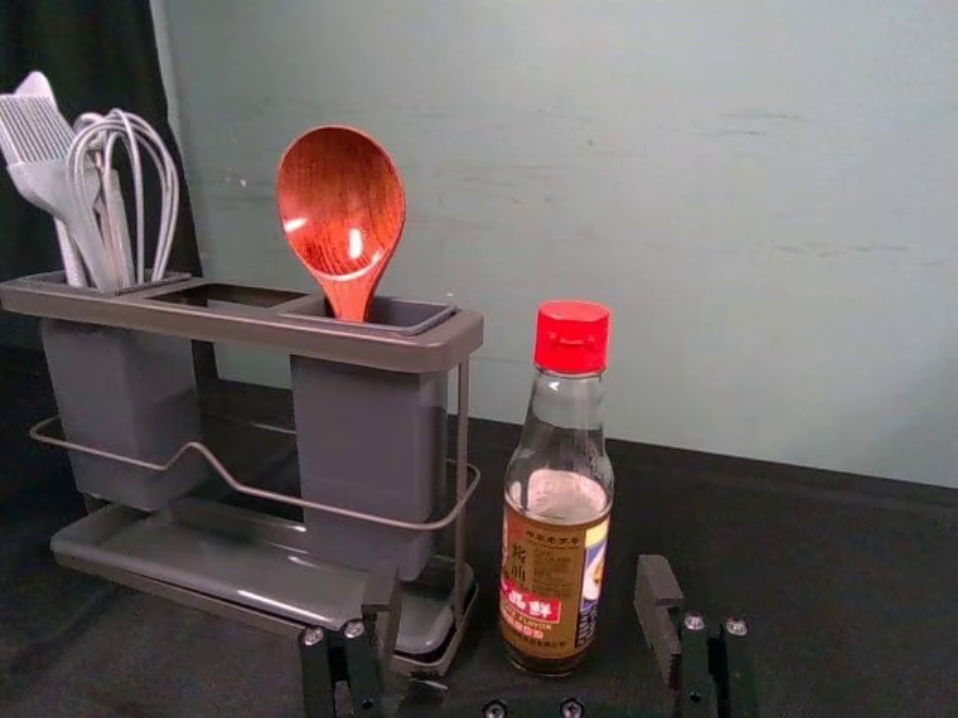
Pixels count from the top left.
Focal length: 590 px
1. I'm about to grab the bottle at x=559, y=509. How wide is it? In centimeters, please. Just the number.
4.5
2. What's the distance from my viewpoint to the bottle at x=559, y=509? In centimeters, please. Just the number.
23.9
